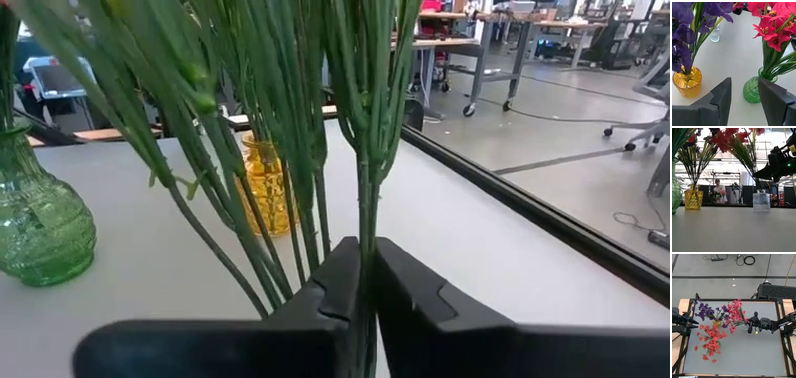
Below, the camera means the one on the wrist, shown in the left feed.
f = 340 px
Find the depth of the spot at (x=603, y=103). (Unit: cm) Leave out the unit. 377.9
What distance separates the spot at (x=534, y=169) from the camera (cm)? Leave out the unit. 244.5
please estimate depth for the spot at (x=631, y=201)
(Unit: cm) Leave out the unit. 207.2
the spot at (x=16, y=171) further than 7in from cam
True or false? True.
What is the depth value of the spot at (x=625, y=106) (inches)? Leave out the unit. 145.7
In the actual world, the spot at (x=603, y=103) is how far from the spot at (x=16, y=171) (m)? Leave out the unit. 4.893
